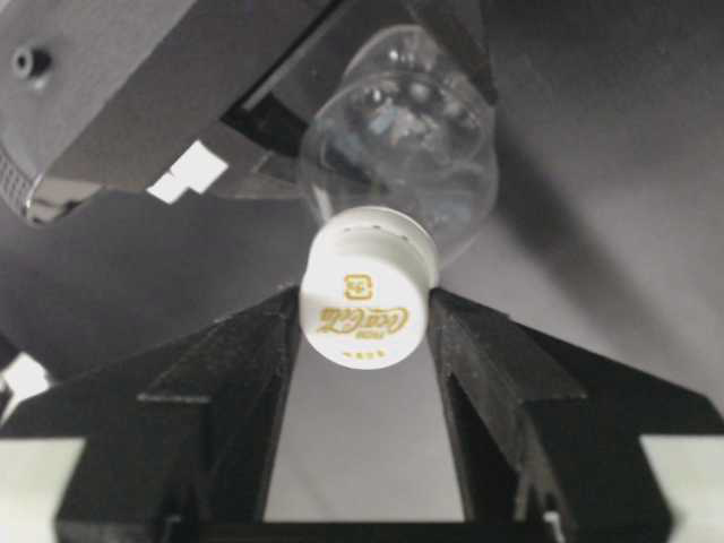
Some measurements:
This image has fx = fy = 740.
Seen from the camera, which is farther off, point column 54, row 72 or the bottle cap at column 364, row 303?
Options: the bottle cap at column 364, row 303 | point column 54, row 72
the bottle cap at column 364, row 303
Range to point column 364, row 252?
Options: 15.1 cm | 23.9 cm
15.1 cm
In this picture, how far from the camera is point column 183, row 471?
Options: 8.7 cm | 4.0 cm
8.7 cm
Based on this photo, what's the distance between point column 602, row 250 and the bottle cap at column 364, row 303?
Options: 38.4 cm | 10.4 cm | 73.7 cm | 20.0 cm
20.0 cm
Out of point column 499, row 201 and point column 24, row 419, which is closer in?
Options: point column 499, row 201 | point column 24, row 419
point column 24, row 419
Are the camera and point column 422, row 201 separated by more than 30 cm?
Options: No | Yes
No
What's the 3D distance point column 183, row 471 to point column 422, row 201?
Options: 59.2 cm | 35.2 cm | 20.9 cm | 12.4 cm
12.4 cm
